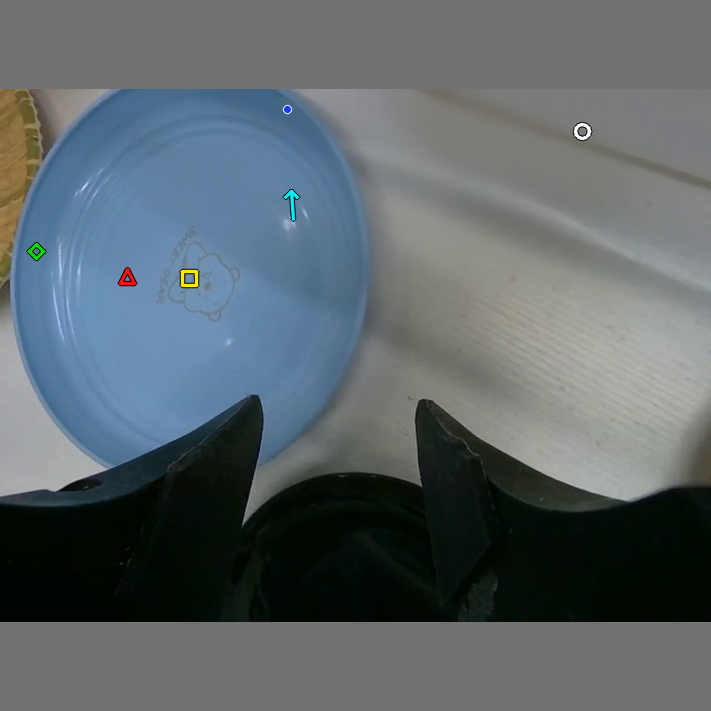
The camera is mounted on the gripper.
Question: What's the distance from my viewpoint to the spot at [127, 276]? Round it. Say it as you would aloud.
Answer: Twenty-four centimetres

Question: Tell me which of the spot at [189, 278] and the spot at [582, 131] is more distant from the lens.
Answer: The spot at [189, 278]

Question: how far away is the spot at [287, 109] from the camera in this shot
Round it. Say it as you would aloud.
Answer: Twenty-two centimetres

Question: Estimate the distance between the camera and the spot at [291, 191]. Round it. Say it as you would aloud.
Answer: Twenty-one centimetres

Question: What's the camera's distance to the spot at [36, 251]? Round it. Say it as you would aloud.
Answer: Twenty-four centimetres

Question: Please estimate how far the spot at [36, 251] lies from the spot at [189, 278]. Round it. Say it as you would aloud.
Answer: Ten centimetres

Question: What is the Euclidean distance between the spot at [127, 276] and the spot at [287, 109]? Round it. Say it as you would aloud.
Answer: Thirteen centimetres

